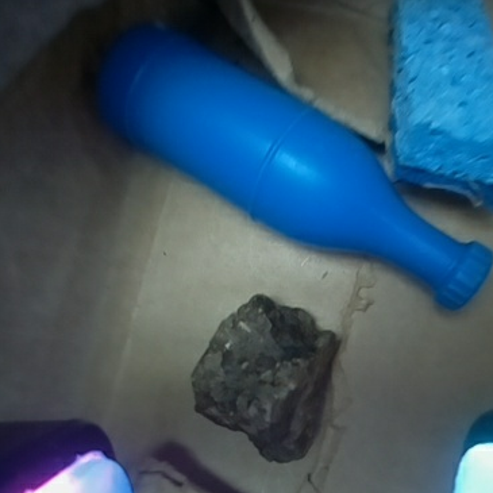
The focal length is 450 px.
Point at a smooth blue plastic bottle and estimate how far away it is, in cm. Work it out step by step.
Position in the image: (276, 161)
Opposite edges: (107, 57), (484, 283)
Size in the image = sqrt((484 - 107)**2 + (283 - 57)**2) = 440 px
Physical size ~ 10.9 cm
Distance from the camera = focal length * physical size / size in the image = 450 * 10.9 / 440 = 11.1 cm
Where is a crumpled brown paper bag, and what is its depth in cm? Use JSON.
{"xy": [6, 304], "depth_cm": 11.4}
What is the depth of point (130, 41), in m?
0.111
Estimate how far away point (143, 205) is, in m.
0.136
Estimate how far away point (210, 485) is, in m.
0.120
